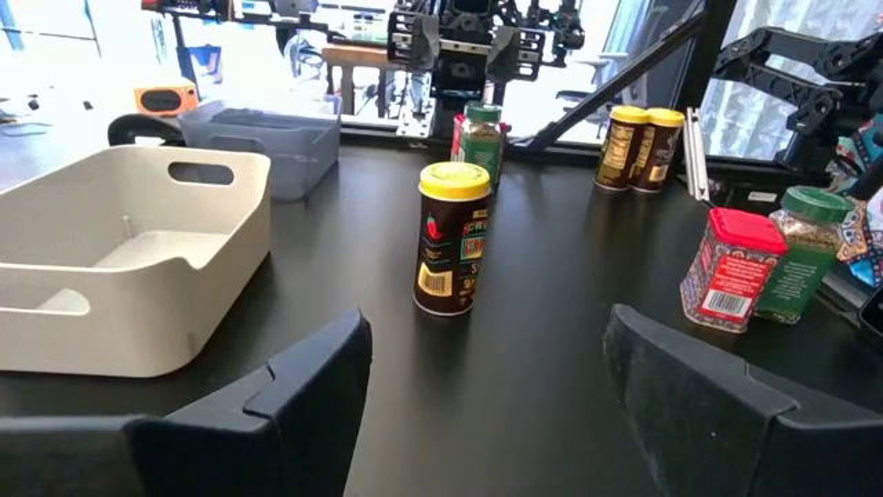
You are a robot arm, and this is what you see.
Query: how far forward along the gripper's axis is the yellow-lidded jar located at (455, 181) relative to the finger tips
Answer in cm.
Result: 22 cm.
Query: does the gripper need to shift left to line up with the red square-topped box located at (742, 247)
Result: No.
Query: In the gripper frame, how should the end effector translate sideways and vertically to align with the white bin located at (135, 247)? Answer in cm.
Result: Left 30 cm; down 8 cm.
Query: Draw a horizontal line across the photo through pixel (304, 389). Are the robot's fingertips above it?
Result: Yes.
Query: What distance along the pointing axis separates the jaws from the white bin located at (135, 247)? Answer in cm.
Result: 29 cm.
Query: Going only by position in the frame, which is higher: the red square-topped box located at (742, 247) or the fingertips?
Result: The red square-topped box located at (742, 247).
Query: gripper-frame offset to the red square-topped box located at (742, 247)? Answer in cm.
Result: Right 21 cm; down 5 cm; forward 22 cm.
